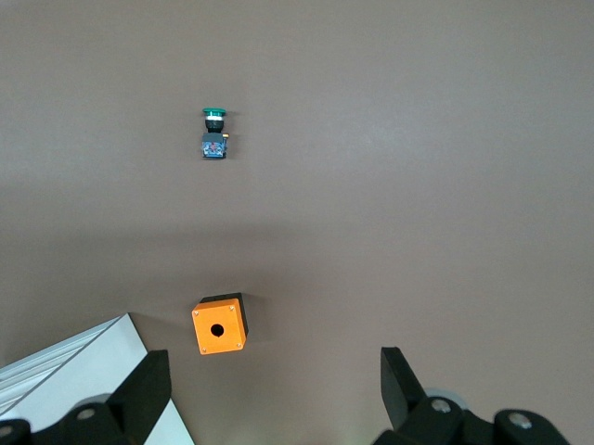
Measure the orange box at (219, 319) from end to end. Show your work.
Physical size: about 9.2 cm
Endpoints: (216, 297), (224, 352)
Size in pixels = sqrt((224 - 216)^2 + (352 - 297)^2) = 56 px
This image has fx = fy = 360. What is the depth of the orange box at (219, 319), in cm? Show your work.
Depth = focal length * physical size / size in pixels = 360 * 9.2 / 56 = 59.1 cm
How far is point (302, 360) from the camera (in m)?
0.65
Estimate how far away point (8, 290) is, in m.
0.64
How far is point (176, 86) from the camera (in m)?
0.59
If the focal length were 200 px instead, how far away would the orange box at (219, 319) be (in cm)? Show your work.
Depth = focal length * physical size / size in pixels = 200 * 9.2 / 56 = 32.9 cm
